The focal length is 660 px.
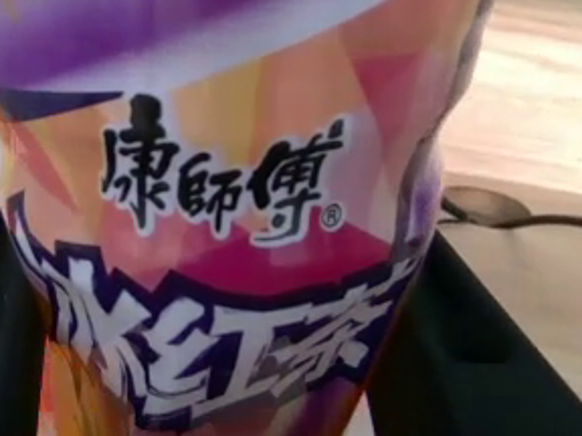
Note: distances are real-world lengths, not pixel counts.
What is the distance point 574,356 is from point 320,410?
8.36 inches

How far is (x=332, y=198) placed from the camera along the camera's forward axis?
71 mm

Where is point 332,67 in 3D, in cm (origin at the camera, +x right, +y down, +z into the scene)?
(0.3, -1.4, 6.3)

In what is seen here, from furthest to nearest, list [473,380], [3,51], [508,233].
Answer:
1. [508,233]
2. [473,380]
3. [3,51]

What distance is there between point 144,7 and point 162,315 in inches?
1.38

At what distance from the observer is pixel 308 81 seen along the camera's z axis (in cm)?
6.3

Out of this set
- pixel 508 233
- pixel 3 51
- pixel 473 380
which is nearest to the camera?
pixel 3 51

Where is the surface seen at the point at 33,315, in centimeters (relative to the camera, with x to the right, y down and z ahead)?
(-3.4, 1.3, 8.4)

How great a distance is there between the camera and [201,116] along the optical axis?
6.2 cm

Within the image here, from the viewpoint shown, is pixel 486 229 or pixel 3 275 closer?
pixel 3 275

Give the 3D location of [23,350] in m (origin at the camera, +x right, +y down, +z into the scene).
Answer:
(-0.033, 0.017, 0.078)

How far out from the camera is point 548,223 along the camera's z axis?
0.368 metres

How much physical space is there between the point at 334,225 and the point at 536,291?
259 millimetres

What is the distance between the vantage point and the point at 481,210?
373 mm

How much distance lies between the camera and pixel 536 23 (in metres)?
0.366

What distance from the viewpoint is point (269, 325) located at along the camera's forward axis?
3.07 inches

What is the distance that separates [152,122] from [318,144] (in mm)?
17

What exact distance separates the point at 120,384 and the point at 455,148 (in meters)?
0.347

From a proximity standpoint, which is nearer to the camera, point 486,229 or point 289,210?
point 289,210

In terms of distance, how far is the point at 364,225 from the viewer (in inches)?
2.96

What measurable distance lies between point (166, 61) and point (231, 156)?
1.2 centimetres

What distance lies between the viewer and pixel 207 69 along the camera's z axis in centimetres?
6.0
